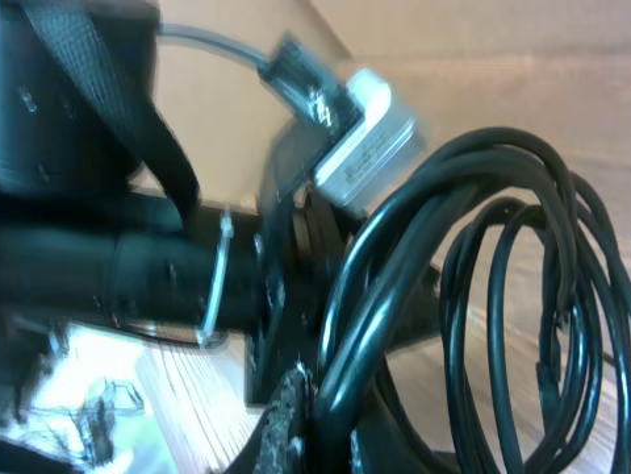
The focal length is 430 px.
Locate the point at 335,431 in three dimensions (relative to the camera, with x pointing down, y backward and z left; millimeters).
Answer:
(33, -72, -4)

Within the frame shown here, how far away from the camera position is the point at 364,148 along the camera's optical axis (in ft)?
0.489

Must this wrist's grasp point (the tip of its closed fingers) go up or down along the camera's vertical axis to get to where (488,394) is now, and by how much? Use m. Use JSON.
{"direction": "down", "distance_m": 0.122}

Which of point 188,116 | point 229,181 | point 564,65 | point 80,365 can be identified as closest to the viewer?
point 564,65

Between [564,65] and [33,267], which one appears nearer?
[33,267]

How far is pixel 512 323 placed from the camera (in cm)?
43.2

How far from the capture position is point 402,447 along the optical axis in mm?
62

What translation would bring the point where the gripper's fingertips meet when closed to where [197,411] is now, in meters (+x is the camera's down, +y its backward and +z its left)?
(0.245, -0.602, 0.194)

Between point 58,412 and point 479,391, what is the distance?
3.212 m

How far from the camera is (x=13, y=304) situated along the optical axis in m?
0.157

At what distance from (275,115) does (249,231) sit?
2.706ft

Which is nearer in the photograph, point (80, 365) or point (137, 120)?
point (137, 120)

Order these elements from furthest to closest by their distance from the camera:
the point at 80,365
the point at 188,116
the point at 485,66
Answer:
the point at 80,365 > the point at 188,116 > the point at 485,66

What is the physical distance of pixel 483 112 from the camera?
60.5 centimetres

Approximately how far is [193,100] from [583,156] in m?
0.688

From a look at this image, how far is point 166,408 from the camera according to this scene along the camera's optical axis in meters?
0.758

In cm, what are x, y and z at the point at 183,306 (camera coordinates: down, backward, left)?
(2.6, -16.6, 5.0)

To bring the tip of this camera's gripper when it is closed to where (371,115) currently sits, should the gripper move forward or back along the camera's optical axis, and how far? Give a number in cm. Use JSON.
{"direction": "forward", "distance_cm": 5.0}

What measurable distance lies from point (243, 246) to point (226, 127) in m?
0.784

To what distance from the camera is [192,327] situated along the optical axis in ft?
0.566

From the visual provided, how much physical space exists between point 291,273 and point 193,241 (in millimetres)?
40

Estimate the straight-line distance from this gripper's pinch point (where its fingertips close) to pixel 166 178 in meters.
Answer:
0.098

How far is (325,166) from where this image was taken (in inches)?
5.95

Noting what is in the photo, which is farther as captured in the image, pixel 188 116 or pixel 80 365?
pixel 80 365

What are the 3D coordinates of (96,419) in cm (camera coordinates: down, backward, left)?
(107.3, -258.4, 128.4)

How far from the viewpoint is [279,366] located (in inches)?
6.52

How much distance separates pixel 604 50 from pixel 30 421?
3.738 meters
